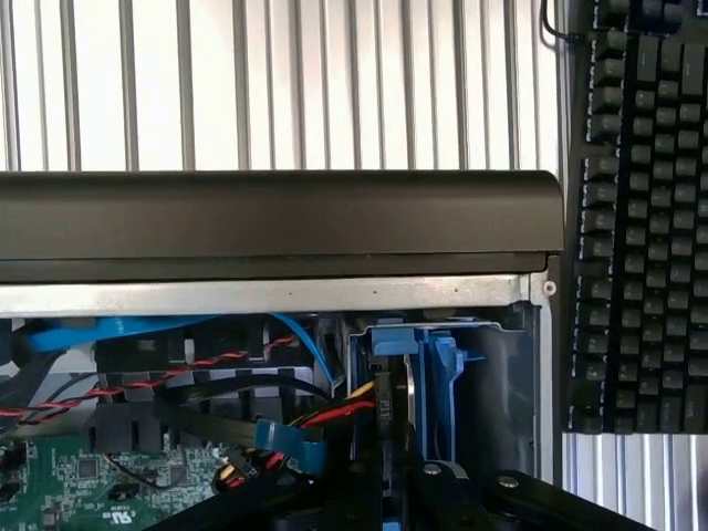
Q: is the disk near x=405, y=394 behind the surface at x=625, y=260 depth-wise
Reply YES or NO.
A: NO
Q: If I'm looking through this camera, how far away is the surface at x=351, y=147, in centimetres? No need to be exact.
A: About 33 cm from the camera.
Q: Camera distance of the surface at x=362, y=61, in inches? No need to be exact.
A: Around 13 in.
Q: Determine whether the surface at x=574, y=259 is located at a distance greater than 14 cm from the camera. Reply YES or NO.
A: YES
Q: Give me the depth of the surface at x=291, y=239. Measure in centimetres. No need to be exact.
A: That's 14 cm.
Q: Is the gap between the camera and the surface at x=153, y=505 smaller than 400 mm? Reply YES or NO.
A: YES
